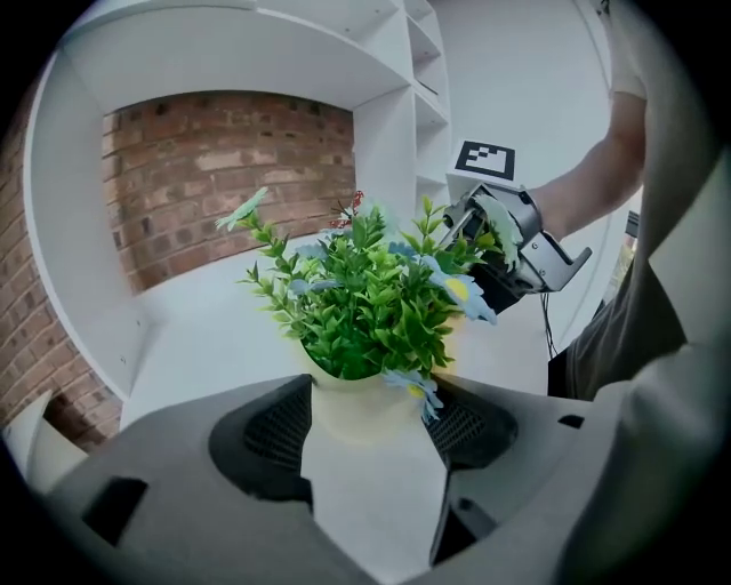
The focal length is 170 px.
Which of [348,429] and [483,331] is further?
[483,331]

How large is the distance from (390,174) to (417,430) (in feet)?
1.881

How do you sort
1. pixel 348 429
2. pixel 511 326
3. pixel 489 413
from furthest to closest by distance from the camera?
pixel 511 326
pixel 348 429
pixel 489 413

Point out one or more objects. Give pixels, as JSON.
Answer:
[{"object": "pale flower pot", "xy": [360, 400]}]

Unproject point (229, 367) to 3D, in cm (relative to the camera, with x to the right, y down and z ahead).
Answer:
(-18.3, 10.2, 18.2)

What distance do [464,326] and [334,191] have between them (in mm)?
614

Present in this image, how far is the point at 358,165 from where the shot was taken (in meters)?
0.514

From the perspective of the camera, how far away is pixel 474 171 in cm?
11.4

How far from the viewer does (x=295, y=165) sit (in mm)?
454

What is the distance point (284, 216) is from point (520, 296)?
60.0 centimetres

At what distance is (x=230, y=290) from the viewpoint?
1.195ft

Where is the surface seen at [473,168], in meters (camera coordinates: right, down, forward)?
(0.091, -0.105, 0.116)

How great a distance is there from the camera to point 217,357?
0.642 ft

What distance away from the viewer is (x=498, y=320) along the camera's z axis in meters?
0.248

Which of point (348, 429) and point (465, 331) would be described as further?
point (465, 331)

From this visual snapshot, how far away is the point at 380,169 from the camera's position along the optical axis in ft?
1.533

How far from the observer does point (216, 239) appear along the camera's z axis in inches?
14.58

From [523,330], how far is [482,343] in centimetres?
9.6
